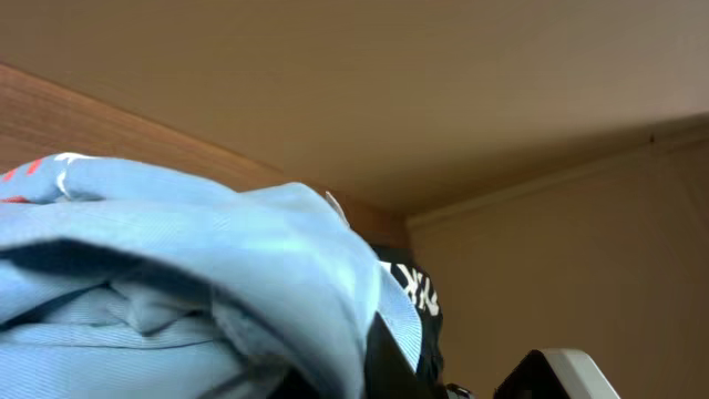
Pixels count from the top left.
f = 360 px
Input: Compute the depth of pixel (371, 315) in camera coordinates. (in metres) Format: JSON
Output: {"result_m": 0.082}
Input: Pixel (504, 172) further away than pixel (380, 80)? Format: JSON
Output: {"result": true}
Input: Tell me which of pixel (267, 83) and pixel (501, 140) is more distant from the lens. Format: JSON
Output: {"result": "pixel (501, 140)"}
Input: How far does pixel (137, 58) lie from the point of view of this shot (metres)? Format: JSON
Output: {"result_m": 0.439}
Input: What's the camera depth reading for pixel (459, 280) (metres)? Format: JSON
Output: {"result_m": 0.970}
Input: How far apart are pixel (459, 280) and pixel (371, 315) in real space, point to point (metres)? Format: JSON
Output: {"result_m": 0.949}
